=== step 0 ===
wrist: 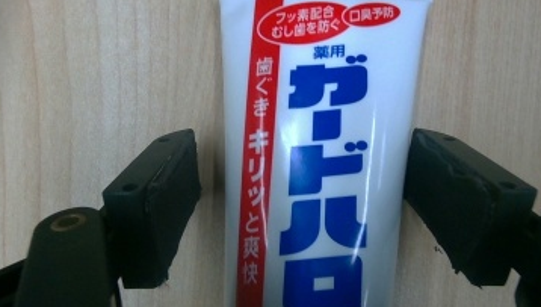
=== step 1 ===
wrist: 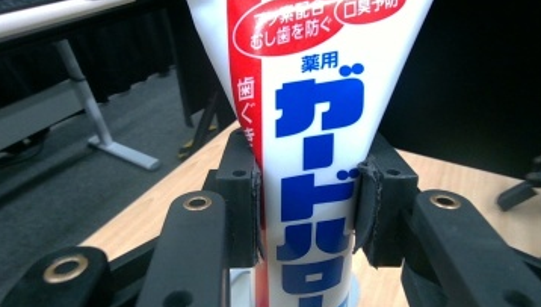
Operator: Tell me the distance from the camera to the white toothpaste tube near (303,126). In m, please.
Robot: Looks like 0.083 m.
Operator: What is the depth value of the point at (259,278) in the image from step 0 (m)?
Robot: Depth: 0.087 m.
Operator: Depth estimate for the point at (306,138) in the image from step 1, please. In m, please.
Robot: 0.085 m, roughly.
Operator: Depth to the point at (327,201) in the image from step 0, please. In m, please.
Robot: 0.086 m, roughly.
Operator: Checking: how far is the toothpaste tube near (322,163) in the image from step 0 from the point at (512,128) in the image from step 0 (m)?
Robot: I'd say 0.068 m.
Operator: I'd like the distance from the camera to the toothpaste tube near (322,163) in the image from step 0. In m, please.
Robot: I'd estimate 0.086 m.
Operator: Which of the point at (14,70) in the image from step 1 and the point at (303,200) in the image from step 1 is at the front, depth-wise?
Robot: The point at (303,200) in the image from step 1 sits closer.
